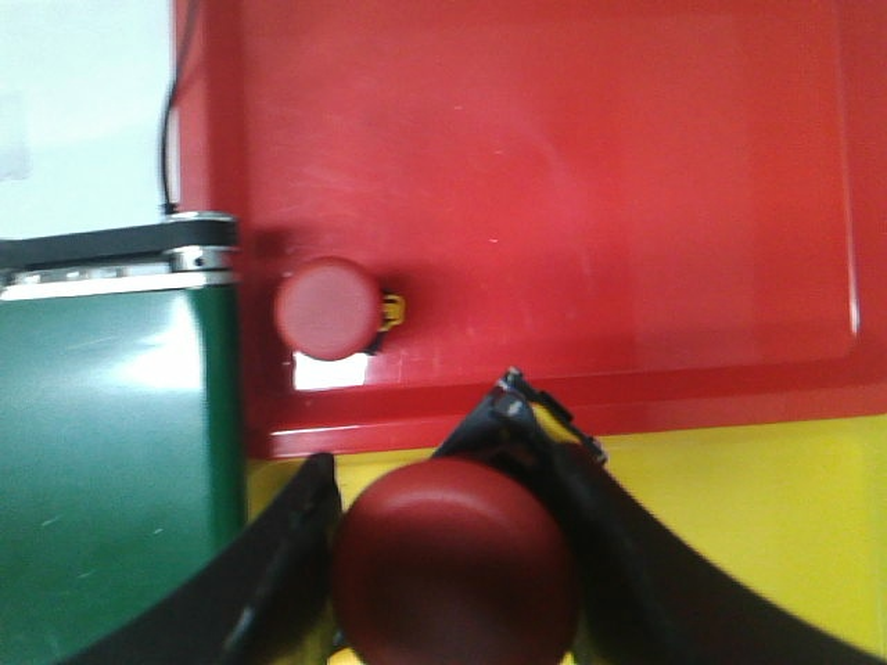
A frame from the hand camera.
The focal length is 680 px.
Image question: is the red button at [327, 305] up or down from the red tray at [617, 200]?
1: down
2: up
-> 1
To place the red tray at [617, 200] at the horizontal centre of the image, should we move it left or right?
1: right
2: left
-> 2
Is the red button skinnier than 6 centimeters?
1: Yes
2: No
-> 1
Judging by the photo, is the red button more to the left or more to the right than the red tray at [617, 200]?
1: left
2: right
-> 1
